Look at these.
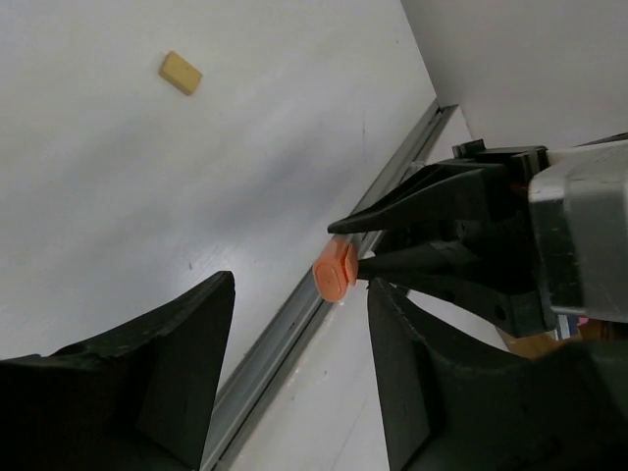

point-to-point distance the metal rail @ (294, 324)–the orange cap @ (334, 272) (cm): 27.3
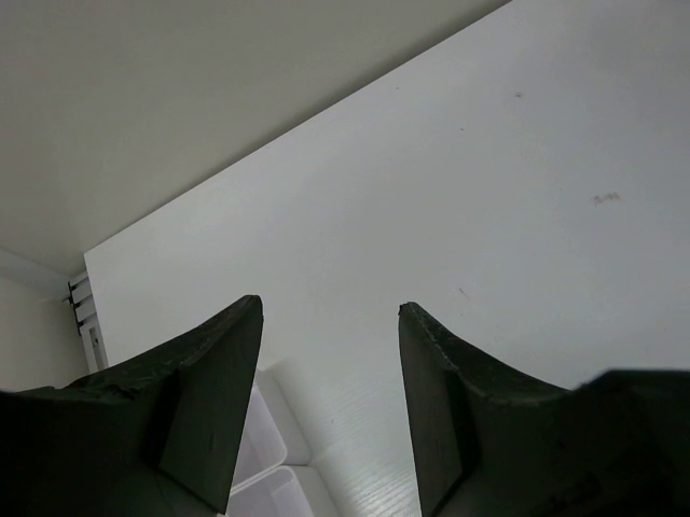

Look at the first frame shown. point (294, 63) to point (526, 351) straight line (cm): 74.2
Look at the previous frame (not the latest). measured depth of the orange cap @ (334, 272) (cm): 18.6
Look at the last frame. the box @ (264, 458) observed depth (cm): 38.2
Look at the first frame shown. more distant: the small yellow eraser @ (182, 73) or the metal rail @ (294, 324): metal rail
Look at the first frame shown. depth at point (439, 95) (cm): 75.0
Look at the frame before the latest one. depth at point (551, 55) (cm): 60.3
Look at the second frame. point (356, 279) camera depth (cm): 44.8
